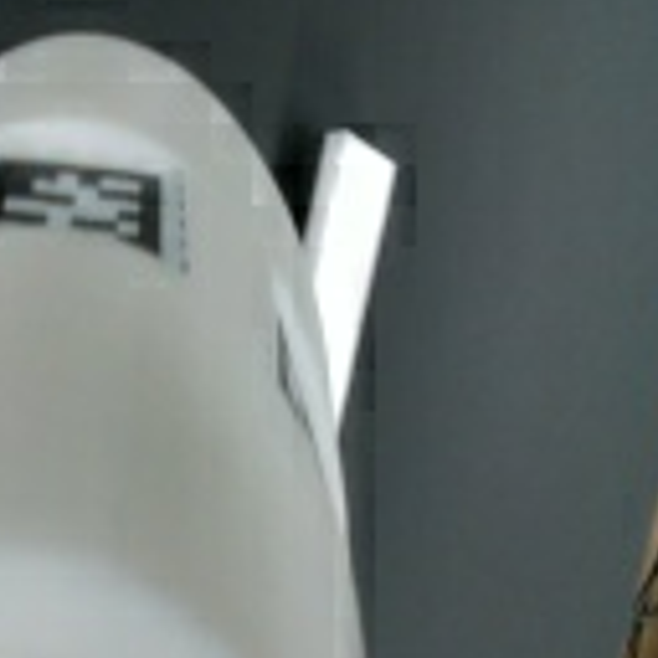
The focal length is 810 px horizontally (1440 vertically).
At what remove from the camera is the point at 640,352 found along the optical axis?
1.214ft

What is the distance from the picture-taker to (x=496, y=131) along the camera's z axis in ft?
1.134

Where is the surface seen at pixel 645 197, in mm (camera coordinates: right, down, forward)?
(139, -32, 365)

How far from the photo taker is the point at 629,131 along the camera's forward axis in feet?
1.182

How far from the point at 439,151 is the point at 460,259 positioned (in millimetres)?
27

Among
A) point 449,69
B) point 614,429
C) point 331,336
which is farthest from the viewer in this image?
point 614,429

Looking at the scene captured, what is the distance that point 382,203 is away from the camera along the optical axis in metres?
0.303

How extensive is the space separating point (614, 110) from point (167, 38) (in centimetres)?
19.2

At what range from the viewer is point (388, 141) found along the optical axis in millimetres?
335

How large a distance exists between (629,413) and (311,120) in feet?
0.539

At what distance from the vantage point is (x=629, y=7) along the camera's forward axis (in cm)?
35.6

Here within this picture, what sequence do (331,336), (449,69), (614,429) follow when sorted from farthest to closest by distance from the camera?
(614,429), (449,69), (331,336)

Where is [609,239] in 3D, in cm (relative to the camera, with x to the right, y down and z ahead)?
(12.3, -2.2, 36.2)

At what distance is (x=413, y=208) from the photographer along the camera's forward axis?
33.9 cm

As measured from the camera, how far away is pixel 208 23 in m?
0.315

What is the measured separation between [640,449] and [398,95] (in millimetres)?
146

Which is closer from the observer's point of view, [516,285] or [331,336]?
[331,336]

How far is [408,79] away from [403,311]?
0.176ft

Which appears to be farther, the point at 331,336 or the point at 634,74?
the point at 634,74

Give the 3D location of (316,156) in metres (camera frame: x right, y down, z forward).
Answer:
(-0.005, -0.039, 0.328)

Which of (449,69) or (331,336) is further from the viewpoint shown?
(449,69)

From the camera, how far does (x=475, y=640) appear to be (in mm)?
359
